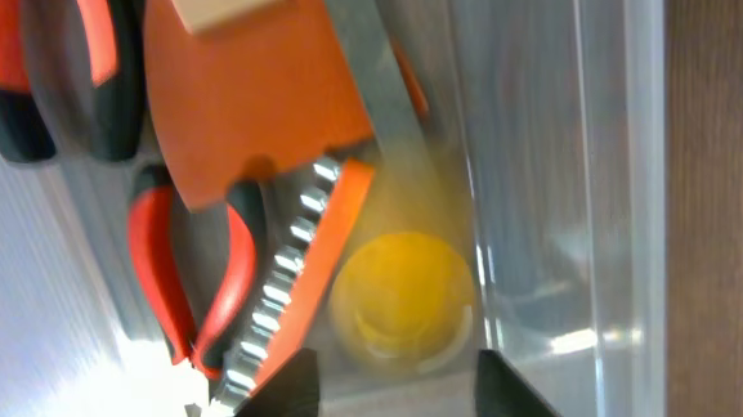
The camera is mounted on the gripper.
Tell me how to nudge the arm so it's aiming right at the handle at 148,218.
92 mm to the left and 7 mm up, roughly.
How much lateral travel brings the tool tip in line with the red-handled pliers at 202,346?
Around 77 mm to the left.
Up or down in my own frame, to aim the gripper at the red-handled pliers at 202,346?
In the gripper's own frame, the vertical direction toward the red-handled pliers at 202,346 is down.
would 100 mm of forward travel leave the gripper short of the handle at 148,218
No.
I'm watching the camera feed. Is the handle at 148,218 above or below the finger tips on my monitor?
In the camera image, the handle at 148,218 is above the finger tips.
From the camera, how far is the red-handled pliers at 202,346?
165 mm from the camera.
